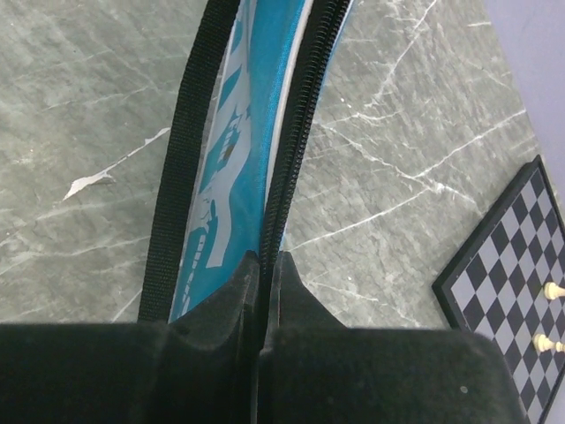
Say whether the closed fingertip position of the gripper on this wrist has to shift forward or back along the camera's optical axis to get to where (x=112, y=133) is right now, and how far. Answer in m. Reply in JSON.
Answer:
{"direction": "forward", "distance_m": 0.118}

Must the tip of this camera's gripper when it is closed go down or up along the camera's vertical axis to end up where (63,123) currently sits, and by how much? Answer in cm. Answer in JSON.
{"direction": "up", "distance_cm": 7.6}

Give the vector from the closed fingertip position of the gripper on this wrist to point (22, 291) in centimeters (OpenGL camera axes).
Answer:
(-15.4, -3.1, -8.4)

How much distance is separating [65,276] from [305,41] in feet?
0.705

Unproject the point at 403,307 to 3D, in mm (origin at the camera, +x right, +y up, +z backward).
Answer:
(133, -106, -421)

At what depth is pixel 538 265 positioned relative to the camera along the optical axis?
559mm

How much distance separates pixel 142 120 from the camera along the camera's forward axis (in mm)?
279

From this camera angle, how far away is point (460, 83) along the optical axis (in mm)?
509

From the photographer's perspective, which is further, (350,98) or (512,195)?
(512,195)

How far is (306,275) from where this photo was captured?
35.2cm

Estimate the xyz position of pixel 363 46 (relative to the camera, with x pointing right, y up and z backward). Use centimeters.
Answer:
(8.7, 17.8, -40.9)

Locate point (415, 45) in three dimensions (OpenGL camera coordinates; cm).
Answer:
(16.1, 20.2, -46.0)

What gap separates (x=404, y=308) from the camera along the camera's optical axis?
1.391 feet

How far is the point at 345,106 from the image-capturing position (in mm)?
390

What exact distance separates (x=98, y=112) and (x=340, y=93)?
229 mm

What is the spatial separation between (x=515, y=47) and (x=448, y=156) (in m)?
0.241

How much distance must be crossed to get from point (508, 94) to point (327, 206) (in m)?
0.405

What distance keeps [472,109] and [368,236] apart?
269mm

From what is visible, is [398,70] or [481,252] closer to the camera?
[398,70]

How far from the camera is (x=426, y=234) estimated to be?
1.484 feet

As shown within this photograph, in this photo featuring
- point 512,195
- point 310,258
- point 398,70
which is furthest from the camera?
point 512,195

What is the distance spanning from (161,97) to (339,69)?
0.624 ft

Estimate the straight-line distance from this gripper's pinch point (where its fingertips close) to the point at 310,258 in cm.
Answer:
21.0

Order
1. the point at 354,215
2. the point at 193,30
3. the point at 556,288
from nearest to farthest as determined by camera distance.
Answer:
the point at 193,30 → the point at 354,215 → the point at 556,288

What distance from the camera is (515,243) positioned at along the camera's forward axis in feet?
1.724

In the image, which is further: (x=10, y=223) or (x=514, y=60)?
(x=514, y=60)

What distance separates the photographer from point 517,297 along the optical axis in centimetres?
52.2
